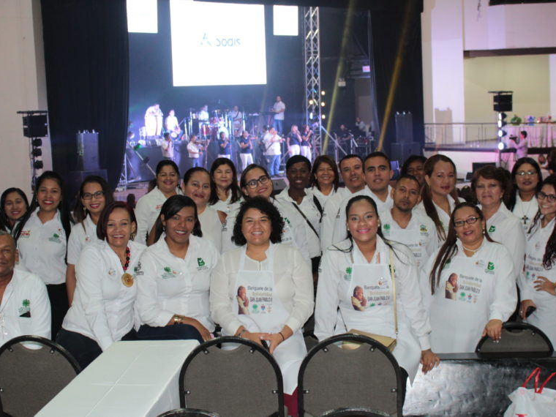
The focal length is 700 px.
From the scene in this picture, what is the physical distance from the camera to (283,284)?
3942mm

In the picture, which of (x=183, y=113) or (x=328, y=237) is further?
(x=183, y=113)

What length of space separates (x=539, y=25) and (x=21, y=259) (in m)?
18.7

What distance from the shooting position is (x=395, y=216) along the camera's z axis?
16.0 feet

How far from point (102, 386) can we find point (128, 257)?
5.29ft

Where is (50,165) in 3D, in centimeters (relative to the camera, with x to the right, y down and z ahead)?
(-425, -80, 1302)

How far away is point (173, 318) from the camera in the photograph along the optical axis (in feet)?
13.2

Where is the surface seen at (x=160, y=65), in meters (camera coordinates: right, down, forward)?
(-2.60, -3.17, 15.44)

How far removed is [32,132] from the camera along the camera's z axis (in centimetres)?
1142

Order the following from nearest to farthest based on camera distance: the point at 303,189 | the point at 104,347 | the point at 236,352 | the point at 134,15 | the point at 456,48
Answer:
the point at 236,352
the point at 104,347
the point at 303,189
the point at 134,15
the point at 456,48

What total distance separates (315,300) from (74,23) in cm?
1026

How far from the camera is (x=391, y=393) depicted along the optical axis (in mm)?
3125

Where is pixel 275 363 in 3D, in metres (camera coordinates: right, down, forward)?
(-0.01, 0.68, 3.07)

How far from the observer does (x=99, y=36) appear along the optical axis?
13233 mm

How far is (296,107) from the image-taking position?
16941 mm

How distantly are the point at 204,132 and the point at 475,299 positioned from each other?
39.9ft

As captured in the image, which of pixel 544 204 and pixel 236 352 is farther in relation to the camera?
pixel 544 204

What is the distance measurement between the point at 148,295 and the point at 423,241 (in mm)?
1943

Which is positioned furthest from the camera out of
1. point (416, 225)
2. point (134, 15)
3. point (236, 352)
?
point (134, 15)

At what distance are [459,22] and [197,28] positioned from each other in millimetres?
7347

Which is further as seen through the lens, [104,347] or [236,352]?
[104,347]

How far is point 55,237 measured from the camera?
5.19m

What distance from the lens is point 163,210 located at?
4151 mm
